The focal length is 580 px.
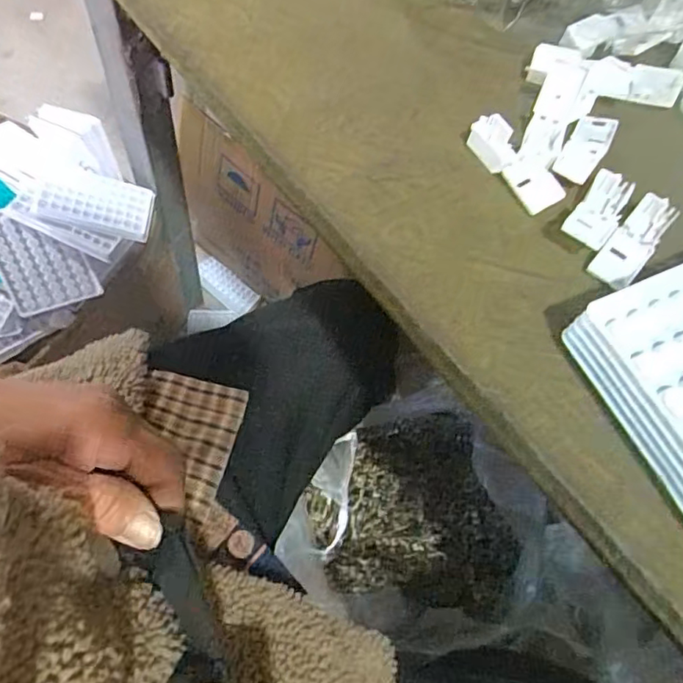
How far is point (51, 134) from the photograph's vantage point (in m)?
0.73

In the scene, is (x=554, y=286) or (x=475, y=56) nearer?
(x=554, y=286)

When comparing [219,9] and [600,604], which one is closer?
[219,9]

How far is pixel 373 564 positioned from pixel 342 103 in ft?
1.97

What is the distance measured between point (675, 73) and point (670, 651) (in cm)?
66.1

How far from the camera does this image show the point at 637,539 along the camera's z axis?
215 mm

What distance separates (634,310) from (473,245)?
76mm

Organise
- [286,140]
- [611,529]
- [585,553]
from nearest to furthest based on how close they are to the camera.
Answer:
[611,529], [286,140], [585,553]

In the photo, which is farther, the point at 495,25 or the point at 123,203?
the point at 123,203

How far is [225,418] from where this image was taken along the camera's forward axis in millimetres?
374

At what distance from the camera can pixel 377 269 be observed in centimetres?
25.8

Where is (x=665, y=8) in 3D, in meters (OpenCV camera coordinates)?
(0.187, -0.192, 0.331)

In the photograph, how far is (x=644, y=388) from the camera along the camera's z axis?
21.9cm

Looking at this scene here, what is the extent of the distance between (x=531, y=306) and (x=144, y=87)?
1.791 feet

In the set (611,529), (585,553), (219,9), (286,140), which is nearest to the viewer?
(611,529)

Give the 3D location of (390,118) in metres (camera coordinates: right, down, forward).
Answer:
(0.025, -0.116, 0.300)

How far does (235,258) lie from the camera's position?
100.5 centimetres

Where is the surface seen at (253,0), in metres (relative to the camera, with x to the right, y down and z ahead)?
(-0.051, -0.197, 0.332)

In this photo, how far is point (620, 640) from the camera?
70.4cm

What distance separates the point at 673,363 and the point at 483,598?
649mm

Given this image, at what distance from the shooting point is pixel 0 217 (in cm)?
65.6

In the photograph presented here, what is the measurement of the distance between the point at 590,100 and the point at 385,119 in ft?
0.37

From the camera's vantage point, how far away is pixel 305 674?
298 mm
